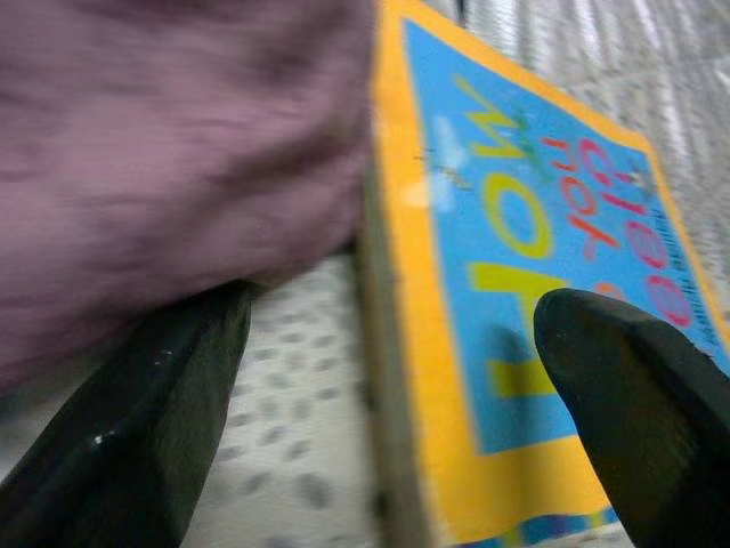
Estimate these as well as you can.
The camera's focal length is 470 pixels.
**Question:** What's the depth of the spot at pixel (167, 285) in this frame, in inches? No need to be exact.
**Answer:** 3 in

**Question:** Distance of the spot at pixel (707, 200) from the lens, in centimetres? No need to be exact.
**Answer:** 27 cm

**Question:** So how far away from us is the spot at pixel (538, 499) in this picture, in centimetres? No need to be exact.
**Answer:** 11 cm

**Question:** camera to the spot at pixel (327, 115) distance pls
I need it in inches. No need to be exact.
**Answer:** 3 in

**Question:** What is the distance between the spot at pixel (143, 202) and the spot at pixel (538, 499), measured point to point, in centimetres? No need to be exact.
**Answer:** 10 cm

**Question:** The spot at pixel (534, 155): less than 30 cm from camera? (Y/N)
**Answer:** Y

